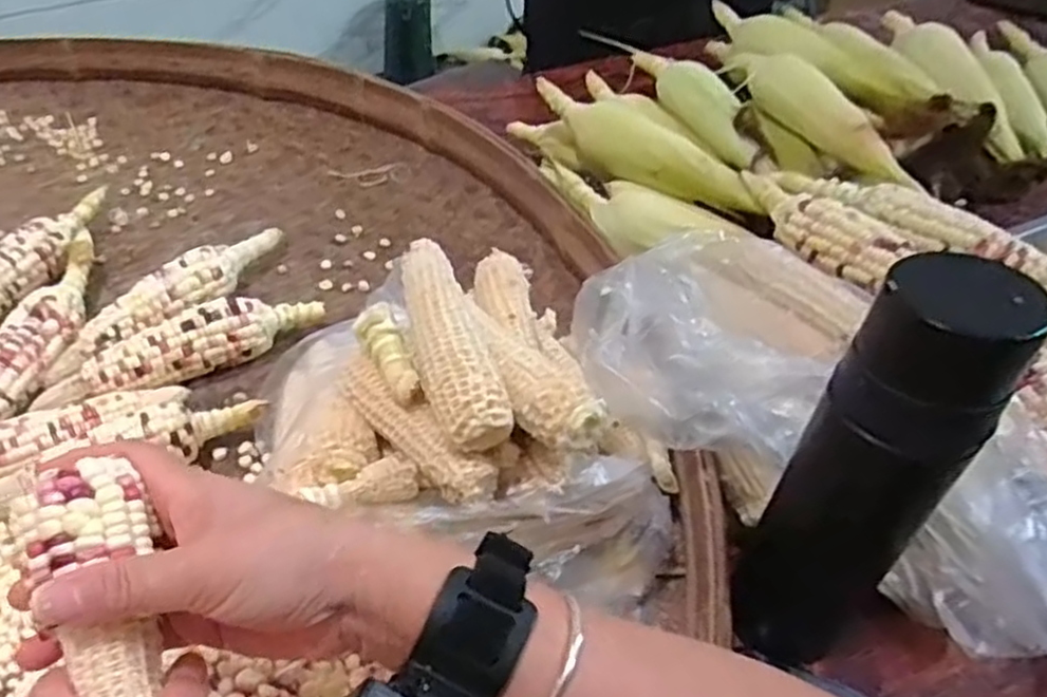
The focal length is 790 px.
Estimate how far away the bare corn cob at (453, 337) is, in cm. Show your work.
Endpoints: (405, 252), (492, 449)
Real span ≈ 11.7 cm
Span in the image = sqrt((492 - 405)^2 + (449 - 252)^2) = 215 px
Distance from the camera = focal length * real span / span in the image = 790 * 11.7 / 215 = 43.0 cm
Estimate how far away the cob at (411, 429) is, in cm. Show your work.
Endpoints: (344, 376), (492, 495)
Real span ≈ 10.2 cm
Span in the image = sqrt((492 - 344)^2 + (495 - 376)^2) = 190 px
Distance from the camera = focal length * real span / span in the image = 790 * 10.2 / 190 = 42.4 cm
